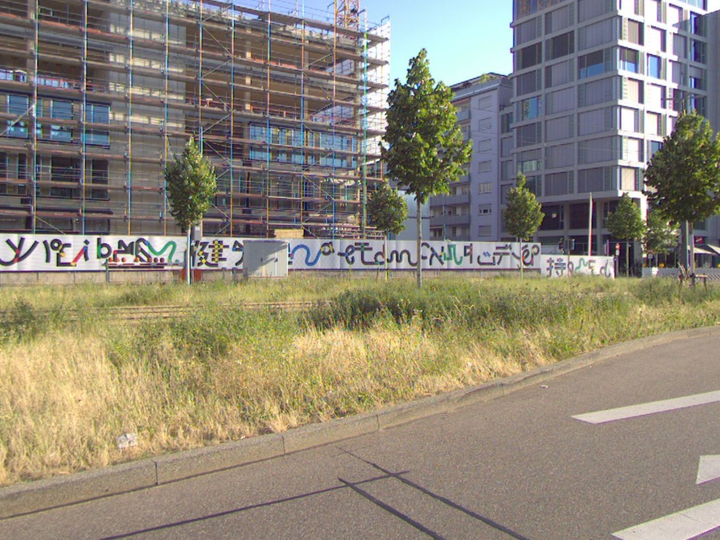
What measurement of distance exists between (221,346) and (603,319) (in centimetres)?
670

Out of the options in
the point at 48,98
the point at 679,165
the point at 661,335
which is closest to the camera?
the point at 661,335

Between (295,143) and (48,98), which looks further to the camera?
(295,143)

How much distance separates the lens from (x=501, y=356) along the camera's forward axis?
7.84 metres

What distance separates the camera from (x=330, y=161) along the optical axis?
51.8 m

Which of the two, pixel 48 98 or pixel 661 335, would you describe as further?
pixel 48 98

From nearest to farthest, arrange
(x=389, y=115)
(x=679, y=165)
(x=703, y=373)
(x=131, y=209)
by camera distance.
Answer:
(x=703, y=373), (x=389, y=115), (x=679, y=165), (x=131, y=209)

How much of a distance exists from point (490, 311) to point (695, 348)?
3.02 m

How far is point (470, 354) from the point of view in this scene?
26.0 ft

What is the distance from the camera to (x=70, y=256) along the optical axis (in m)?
35.3

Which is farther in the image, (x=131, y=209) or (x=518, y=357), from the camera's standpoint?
(x=131, y=209)

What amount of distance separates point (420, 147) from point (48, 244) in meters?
29.2

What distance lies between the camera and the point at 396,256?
153 feet

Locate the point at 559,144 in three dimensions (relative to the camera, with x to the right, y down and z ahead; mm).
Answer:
(22837, -14053, 74691)

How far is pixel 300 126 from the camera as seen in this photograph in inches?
2107

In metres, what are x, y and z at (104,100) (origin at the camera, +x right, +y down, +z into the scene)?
(-18.16, -11.59, 42.53)

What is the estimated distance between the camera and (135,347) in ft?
24.0

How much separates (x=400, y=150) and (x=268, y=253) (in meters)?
17.7

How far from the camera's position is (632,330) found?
11.4 m

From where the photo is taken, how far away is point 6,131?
3896cm

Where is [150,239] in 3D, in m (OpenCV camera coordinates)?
(-13.08, -1.84, 37.97)

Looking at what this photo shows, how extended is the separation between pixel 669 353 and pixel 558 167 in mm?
68939

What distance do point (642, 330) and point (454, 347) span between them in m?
4.75
